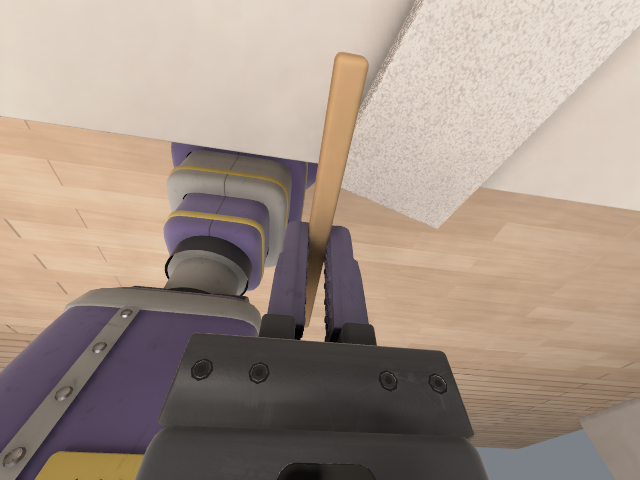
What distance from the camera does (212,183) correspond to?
16.17 inches

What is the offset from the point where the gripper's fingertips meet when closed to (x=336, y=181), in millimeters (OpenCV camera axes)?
(8, -20, -31)

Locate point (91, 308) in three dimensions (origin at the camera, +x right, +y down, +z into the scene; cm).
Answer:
(-21.9, 6.6, 24.7)

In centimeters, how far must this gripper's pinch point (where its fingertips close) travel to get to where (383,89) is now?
11.4

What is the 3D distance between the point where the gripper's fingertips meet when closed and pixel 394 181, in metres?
0.116

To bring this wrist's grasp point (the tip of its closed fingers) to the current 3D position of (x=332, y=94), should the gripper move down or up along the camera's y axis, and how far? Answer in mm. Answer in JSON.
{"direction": "up", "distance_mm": 43}

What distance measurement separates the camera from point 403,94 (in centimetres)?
17.2

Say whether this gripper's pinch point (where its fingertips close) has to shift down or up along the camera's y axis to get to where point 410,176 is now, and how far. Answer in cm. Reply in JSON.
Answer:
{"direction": "up", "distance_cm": 5.0}

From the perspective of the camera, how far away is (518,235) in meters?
1.267

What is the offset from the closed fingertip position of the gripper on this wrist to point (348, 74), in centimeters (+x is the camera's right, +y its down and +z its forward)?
(1.0, -4.7, -5.5)

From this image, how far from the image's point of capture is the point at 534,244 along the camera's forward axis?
51.41 inches

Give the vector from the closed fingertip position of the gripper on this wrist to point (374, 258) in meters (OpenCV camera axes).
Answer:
(0.295, 0.102, 1.255)

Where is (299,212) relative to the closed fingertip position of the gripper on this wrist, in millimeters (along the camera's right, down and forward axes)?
(-44, -58, 434)

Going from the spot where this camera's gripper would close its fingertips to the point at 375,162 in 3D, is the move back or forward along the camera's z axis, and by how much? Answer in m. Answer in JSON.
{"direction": "forward", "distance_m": 0.073}

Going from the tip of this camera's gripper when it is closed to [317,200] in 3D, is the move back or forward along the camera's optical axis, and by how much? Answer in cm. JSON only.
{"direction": "back", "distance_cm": 2.6}

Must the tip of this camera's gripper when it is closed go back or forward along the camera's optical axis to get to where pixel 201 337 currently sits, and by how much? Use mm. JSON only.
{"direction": "back", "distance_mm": 66}

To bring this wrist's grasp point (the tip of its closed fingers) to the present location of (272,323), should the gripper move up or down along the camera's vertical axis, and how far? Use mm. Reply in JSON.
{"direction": "down", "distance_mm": 28}

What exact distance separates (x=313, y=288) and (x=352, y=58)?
106 millimetres
